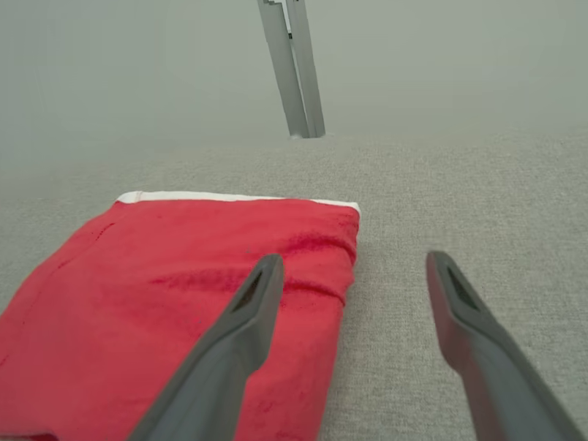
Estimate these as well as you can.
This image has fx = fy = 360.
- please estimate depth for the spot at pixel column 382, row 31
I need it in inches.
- about 22.9 in
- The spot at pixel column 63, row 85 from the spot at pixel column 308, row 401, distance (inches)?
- about 34.2 in
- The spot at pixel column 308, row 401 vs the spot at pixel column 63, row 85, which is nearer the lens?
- the spot at pixel column 308, row 401
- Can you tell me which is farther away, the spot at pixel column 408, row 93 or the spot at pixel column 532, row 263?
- the spot at pixel column 408, row 93
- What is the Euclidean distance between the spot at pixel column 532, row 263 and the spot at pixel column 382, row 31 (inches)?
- about 20.0 in
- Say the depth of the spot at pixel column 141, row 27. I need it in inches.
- about 26.8 in
